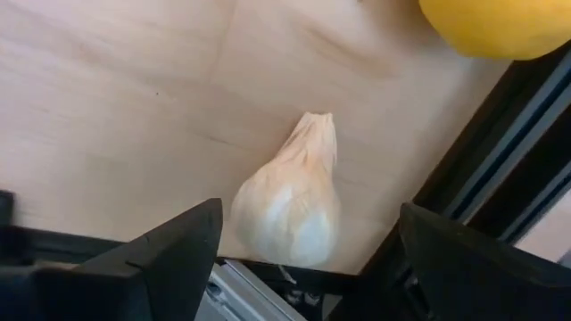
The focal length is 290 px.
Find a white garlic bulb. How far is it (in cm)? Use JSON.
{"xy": [290, 201], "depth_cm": 11.0}
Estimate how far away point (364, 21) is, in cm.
11.3
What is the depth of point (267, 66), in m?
0.114
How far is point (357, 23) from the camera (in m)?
0.113
